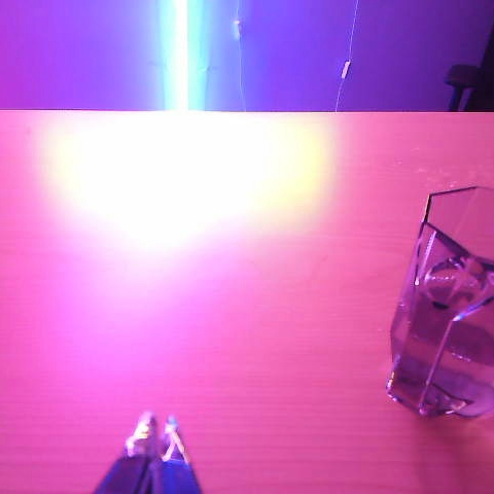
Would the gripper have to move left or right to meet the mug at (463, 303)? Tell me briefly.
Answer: From what I can see, right.
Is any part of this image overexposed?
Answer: Yes, a patch near the top of the table is blown out to white.
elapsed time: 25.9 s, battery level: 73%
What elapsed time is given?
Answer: 25.9 s
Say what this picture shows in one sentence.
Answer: A clear, angular glass stands at the right of a pink-lit table, with gripper tips poking in from the bottom and a glowing light tube behind.
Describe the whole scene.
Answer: A wood-grained table under strong pink light fills most of the view, with a clear faceted glass near its right side and the tips of a gripper at the bottom. Behind the table, a bright cyan vertical light glows against a purple and blue wall with thin hanging wires. Part of a dark object, possibly a chair, shows at the upper right.
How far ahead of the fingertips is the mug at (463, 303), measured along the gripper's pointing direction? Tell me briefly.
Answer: 93 millimetres forward.
